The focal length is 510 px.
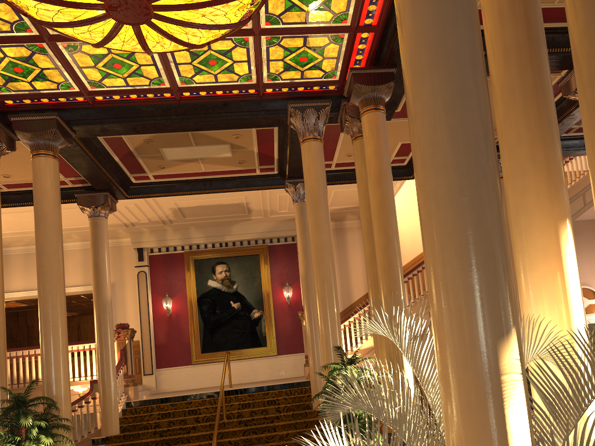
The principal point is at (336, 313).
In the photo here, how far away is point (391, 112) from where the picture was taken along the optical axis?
8.36 m

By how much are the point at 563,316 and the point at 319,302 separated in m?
4.99

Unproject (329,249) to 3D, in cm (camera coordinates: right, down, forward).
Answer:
(-14, -96, 767)

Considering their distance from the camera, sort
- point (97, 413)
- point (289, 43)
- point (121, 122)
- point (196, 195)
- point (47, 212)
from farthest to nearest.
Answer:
point (196, 195) → point (97, 413) → point (121, 122) → point (47, 212) → point (289, 43)

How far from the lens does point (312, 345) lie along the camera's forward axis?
35.0ft

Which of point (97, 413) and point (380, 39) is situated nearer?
point (380, 39)

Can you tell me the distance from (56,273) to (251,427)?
4.69 metres

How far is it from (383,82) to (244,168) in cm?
456

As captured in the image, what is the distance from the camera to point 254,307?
50.8 ft

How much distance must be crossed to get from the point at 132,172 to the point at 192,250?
5170 mm

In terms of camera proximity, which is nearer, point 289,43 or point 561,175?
point 561,175

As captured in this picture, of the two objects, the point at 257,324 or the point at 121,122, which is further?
the point at 257,324

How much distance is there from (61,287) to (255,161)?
4790 mm

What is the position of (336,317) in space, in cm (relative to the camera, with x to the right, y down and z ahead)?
(-1, 7, 758)

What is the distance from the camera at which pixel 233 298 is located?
15.4 meters

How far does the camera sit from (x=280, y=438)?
9770 millimetres

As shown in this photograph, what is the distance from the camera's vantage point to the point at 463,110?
79.4 inches

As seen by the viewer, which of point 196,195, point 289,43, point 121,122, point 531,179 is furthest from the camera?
point 196,195

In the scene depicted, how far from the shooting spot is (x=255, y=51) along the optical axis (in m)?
6.75

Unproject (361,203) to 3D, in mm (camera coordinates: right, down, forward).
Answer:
(356, -1704, 7865)

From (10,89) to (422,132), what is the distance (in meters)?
7.38

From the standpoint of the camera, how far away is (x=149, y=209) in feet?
42.9

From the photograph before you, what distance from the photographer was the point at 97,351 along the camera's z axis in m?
10.2
